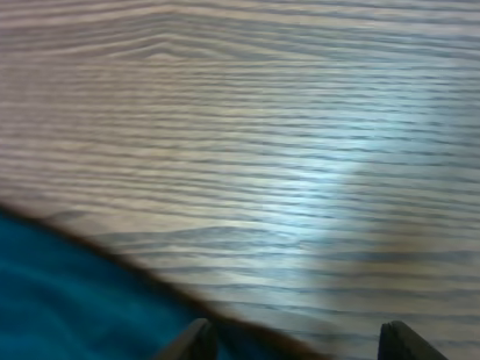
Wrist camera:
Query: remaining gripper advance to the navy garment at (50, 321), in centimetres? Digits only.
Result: 8.6
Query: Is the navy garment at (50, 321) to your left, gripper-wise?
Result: yes
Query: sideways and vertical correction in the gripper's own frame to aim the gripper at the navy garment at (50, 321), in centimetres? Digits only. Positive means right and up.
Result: -13.5, -7.2
